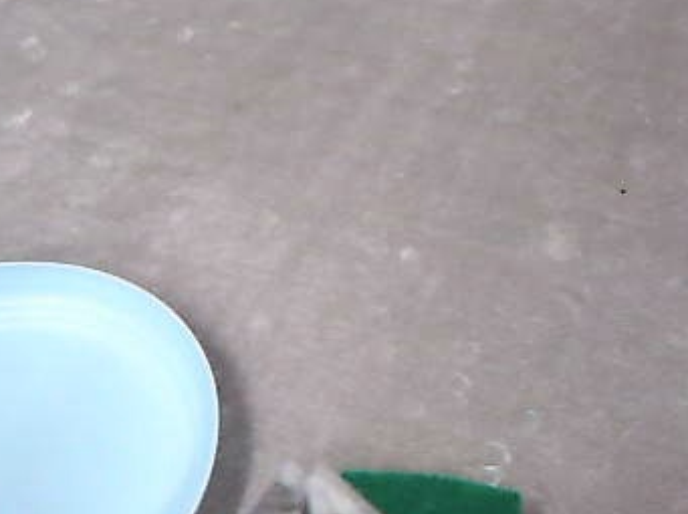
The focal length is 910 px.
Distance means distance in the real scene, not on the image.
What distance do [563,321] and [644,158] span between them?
5.04 inches

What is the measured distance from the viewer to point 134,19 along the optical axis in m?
0.60

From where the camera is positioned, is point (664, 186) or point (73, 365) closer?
point (73, 365)

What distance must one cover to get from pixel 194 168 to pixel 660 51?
29.0cm

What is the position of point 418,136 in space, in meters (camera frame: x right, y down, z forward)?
(0.041, -0.067, 0.516)

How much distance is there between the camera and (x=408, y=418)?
38.5 centimetres

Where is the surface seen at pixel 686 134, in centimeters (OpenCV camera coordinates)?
(18.7, -6.7, 51.3)

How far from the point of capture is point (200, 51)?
22.69 inches

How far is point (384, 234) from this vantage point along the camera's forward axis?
1.516 feet

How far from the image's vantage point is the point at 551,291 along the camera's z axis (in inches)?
17.07

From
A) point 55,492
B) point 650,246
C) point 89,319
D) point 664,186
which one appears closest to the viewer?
point 55,492

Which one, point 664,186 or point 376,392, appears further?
point 664,186

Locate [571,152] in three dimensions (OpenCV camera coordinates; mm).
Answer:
(123, -56, 505)

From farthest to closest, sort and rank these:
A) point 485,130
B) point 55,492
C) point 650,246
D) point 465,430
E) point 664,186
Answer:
1. point 485,130
2. point 664,186
3. point 650,246
4. point 465,430
5. point 55,492

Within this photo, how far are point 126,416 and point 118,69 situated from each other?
0.26 metres

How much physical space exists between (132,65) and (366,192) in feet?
0.60

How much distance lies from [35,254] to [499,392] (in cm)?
23.8

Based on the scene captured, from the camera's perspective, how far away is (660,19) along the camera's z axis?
1.946 feet

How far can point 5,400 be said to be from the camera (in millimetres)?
384

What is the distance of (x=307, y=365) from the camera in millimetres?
405

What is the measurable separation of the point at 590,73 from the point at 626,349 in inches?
8.22

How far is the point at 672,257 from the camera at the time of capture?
0.45 metres

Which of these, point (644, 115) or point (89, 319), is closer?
point (89, 319)
